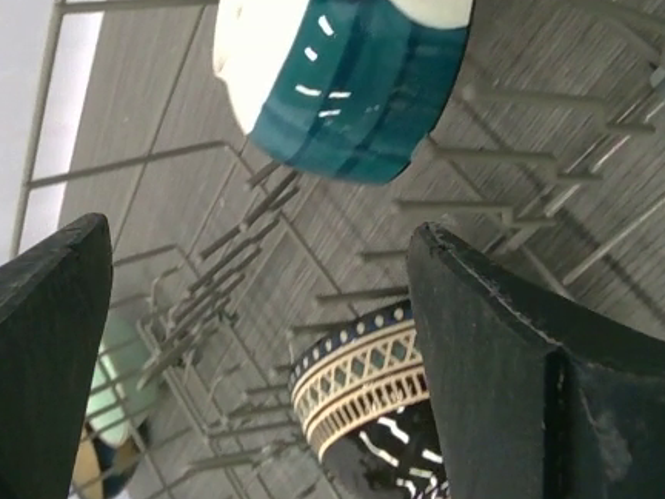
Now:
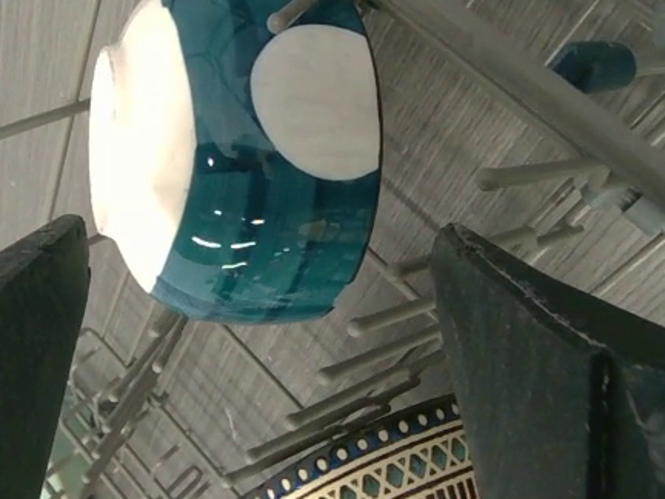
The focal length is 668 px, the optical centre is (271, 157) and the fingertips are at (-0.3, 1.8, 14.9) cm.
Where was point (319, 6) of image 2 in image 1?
out of view
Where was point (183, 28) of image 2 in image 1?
out of view
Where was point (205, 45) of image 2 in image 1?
out of view
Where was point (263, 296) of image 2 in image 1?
[346, 146]
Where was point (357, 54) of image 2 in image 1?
out of view
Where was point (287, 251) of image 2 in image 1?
[375, 109]
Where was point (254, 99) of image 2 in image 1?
out of view
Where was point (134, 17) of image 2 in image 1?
out of view
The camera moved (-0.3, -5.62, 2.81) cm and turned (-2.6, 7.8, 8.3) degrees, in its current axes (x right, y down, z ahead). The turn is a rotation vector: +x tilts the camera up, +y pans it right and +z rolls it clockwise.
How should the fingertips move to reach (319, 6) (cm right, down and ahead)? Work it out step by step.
Match in image 1: out of view, so can't triangulate
Depth ≈ 17.6 cm
Right of the camera = (x - centre x) * depth / focal length = (319 - 271) * 17.6 / 668 = 1.3 cm
Down from the camera = (y - centre y) * depth / focal length = (6 - 157) * 17.6 / 668 = -4.0 cm
From the fingertips = (right, down, depth) - fingertips = (1.3, -4.0, 17.6) - (-0.3, 1.8, 14.9) = (1.6, -5.8, 2.7) cm
Would closing now pinch that exact spot? no
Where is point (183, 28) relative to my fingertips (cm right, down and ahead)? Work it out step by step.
Match in image 1: out of view, so can't triangulate
Depth ≈ 17.1 cm
Right of the camera = (x - centre x) * depth / focal length = (183 - 271) * 17.1 / 668 = -2.3 cm
Down from the camera = (y - centre y) * depth / focal length = (28 - 157) * 17.1 / 668 = -3.3 cm
From the fingertips = (right, down, depth) - fingertips = (-2.3, -3.3, 17.1) - (-0.3, 1.8, 14.9) = (-2.0, -5.1, 2.2) cm
Would closing now pinch that exact spot? no
